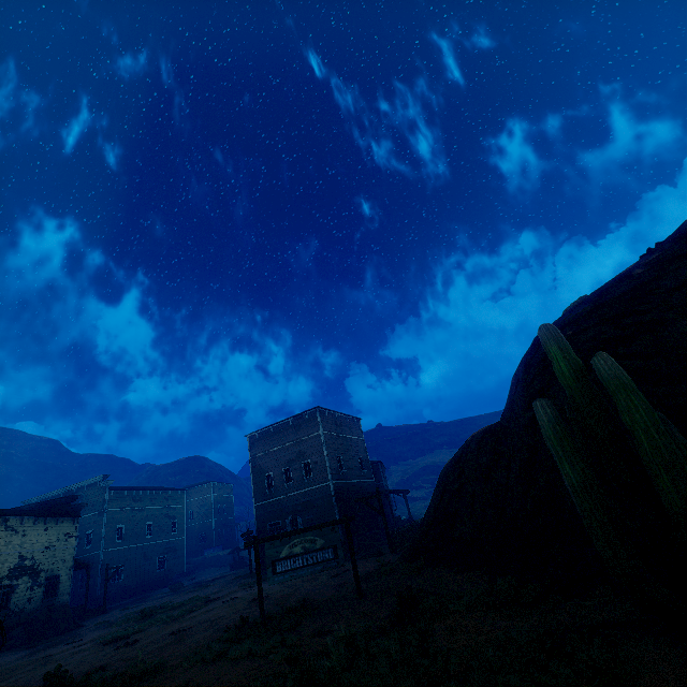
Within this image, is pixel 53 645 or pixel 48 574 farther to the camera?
pixel 48 574

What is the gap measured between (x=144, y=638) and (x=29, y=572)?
1781 centimetres

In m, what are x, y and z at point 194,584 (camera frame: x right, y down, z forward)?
(-14.15, 22.93, 32.69)

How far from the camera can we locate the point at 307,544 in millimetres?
10680

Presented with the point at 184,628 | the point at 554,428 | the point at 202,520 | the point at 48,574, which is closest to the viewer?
the point at 554,428

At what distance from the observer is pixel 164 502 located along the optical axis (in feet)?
150

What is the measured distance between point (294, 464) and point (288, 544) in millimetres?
18809

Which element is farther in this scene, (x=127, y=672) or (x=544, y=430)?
(x=127, y=672)

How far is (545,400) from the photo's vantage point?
5207mm

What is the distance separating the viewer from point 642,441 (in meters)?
4.25

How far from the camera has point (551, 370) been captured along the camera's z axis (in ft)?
29.0

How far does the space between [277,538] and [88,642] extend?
11.3 metres

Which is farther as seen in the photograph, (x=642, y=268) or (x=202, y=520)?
(x=202, y=520)

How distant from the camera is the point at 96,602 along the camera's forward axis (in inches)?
1356

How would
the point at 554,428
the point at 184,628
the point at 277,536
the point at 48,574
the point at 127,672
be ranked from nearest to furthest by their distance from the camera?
1. the point at 554,428
2. the point at 127,672
3. the point at 277,536
4. the point at 184,628
5. the point at 48,574

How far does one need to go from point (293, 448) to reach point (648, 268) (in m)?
25.9

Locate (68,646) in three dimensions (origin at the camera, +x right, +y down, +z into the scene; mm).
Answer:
(-11635, 12815, 14516)

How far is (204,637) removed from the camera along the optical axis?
33.3 ft

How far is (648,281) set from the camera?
9742 millimetres

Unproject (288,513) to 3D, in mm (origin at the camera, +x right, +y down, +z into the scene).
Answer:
(-4474, 13768, 27797)

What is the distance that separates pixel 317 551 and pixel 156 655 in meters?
5.00

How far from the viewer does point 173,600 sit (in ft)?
78.0

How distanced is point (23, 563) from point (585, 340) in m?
33.6
